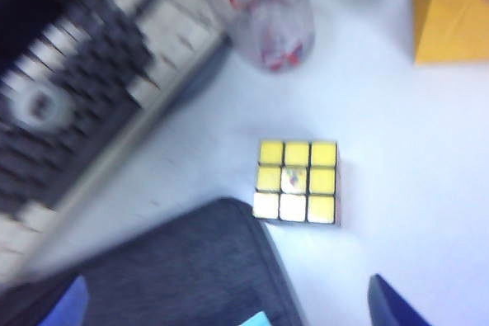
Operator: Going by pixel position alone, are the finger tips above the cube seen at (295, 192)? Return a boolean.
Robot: false
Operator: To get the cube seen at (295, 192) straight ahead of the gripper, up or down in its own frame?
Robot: down
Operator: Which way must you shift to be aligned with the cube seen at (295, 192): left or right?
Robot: right
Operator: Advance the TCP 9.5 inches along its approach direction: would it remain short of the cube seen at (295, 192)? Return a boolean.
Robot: false
